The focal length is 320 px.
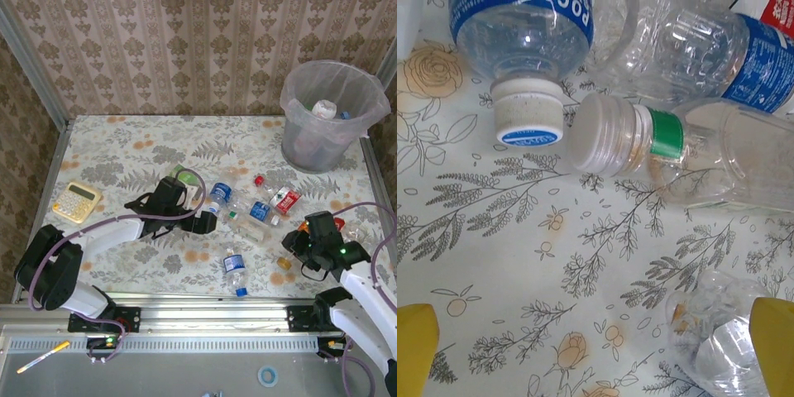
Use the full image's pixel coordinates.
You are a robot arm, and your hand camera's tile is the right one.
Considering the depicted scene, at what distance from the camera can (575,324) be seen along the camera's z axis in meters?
0.176

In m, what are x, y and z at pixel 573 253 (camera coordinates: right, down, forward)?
(-0.012, 0.031, 0.181)

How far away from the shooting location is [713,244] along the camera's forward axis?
0.233m

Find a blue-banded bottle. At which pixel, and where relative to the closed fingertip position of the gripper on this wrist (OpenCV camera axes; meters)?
(525, 34), offset (-0.027, -0.100, 0.034)

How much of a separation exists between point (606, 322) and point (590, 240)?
0.048 m

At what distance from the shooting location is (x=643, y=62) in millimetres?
161

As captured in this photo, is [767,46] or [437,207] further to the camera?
[767,46]

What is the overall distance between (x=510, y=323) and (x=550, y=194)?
69 millimetres

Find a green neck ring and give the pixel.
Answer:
(667, 134)

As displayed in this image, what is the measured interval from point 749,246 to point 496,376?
0.653 feet

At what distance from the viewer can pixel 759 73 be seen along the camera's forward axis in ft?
0.602

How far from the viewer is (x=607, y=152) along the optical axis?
0.499 ft

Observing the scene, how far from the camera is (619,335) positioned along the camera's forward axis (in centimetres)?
18.8

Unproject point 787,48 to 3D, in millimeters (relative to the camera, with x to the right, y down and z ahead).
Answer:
(111, -87, 188)

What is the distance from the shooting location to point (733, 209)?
19.4 centimetres

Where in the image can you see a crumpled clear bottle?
(714, 331)

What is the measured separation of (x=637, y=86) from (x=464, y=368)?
0.167 m

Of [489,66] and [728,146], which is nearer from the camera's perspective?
[489,66]

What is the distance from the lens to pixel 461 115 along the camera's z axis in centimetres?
16.0

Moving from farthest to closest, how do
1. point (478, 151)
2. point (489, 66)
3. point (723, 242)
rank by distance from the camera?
point (723, 242)
point (478, 151)
point (489, 66)
